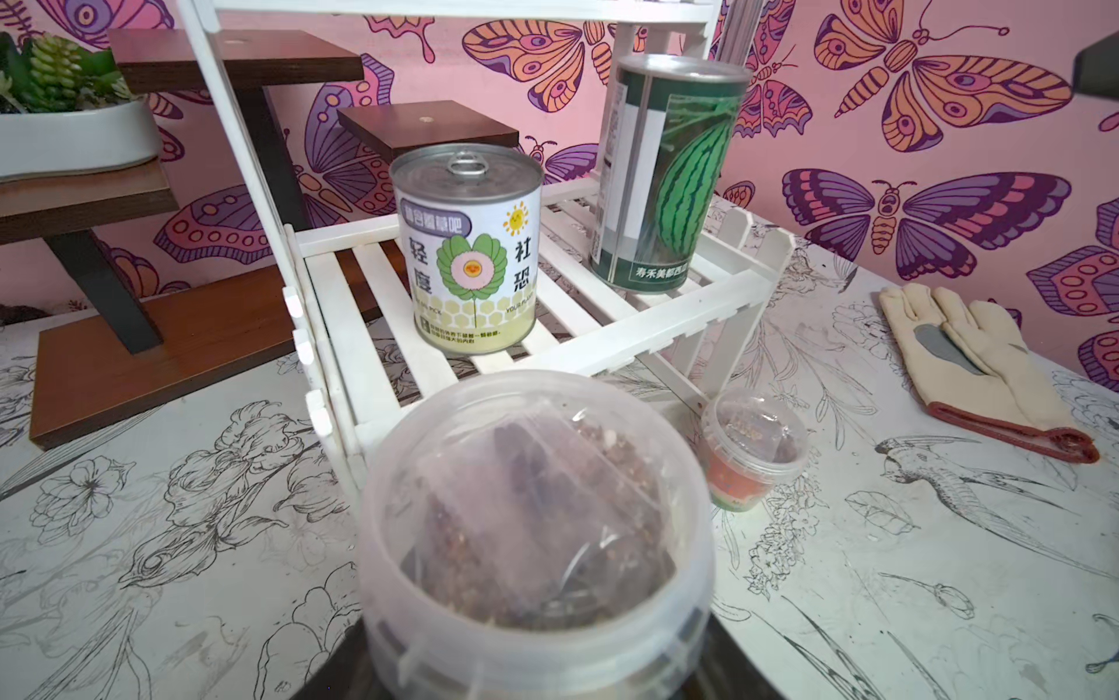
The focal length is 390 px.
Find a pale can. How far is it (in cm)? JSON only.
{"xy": [468, 188], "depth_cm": 17.7}
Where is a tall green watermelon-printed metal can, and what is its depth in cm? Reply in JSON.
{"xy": [678, 95], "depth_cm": 19.8}
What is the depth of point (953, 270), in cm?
54.7
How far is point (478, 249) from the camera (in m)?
0.18
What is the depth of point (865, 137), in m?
0.59
